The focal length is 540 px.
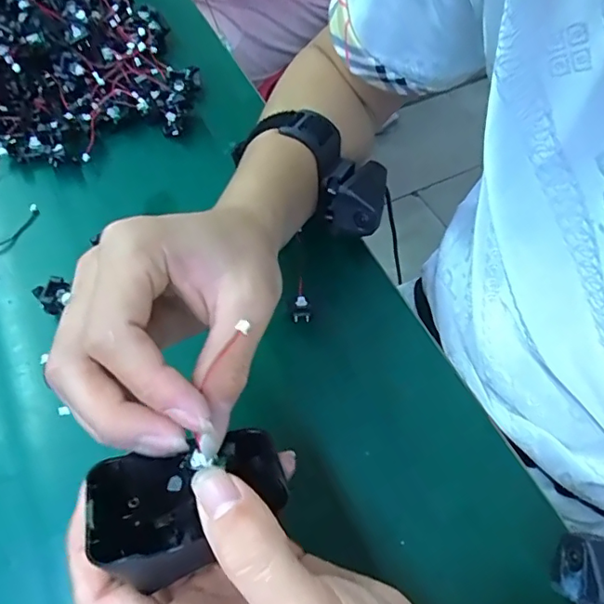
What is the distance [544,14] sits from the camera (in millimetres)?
230

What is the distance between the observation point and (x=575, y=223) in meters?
0.284

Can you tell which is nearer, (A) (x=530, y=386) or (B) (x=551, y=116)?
(B) (x=551, y=116)

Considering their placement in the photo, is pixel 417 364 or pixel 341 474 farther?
pixel 417 364

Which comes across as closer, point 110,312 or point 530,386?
point 110,312

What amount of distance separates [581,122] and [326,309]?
173 millimetres

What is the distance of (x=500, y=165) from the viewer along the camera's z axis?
11.20 inches

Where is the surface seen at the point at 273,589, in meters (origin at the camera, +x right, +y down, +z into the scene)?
(-0.008, 0.086, 0.160)

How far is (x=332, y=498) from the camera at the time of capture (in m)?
0.285

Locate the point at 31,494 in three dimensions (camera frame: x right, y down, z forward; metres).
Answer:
(-0.144, 0.102, 0.285)

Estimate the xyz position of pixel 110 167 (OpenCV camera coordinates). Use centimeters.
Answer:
(-14.7, -10.3, 41.2)

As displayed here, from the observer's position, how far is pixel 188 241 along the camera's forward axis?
0.214 metres

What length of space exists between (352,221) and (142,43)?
0.908 ft

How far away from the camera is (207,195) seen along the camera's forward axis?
1.358 feet

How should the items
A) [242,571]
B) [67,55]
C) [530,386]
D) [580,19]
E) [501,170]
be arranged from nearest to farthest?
1. [242,571]
2. [580,19]
3. [501,170]
4. [530,386]
5. [67,55]

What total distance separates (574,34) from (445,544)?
9.67 inches

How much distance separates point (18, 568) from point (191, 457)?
0.140 meters

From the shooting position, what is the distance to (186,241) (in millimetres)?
213

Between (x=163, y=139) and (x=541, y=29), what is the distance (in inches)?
11.51

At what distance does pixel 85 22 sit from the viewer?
0.419 metres

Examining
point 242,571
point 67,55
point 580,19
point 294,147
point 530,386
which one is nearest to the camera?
point 242,571

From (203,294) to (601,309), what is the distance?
220 millimetres

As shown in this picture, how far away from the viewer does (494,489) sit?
11.85 inches
